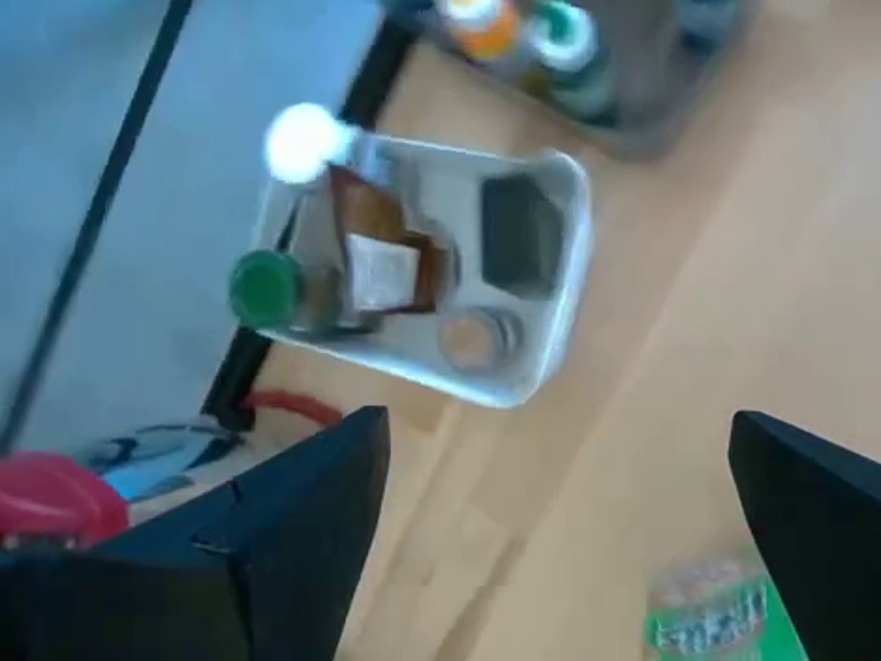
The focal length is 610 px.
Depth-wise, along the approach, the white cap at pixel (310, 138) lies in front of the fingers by 9.5 inches.
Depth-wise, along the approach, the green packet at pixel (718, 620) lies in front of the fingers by 7.2 inches.
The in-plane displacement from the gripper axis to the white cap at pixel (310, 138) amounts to 4.4 inches to the left and 1.6 inches up.
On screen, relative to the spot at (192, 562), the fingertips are higher.
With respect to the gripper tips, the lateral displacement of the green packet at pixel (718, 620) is 4.7 inches to the right.
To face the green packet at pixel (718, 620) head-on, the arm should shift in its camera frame down.
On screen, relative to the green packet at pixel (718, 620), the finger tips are higher.
